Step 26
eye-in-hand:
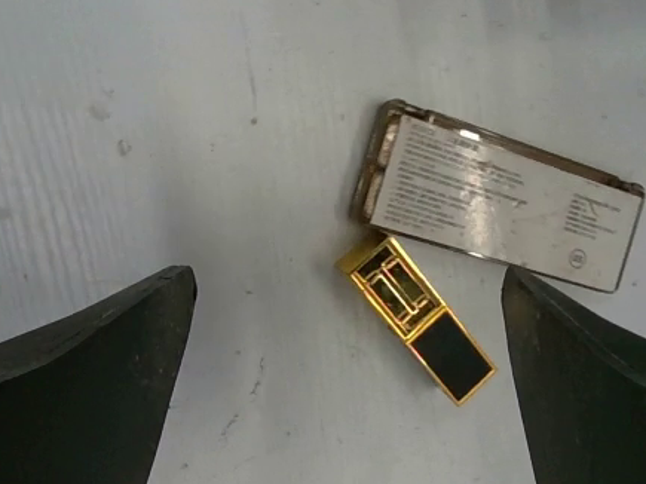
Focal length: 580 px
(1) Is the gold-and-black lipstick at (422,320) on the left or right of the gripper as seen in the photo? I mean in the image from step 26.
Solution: Right
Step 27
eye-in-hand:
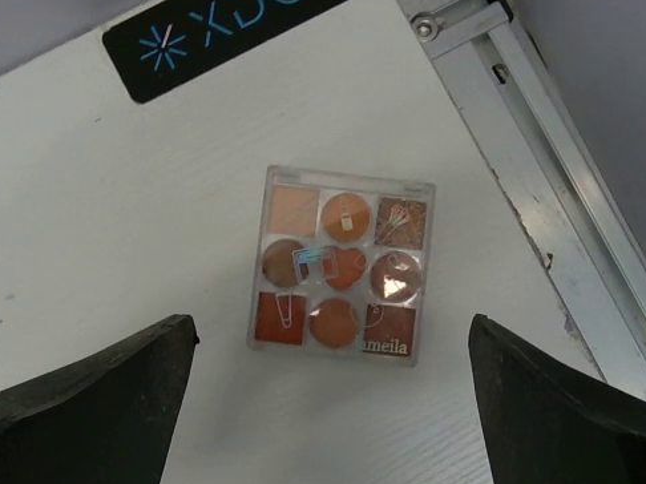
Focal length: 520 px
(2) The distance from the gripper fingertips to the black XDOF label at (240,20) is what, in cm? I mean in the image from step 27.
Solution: 14.2 cm
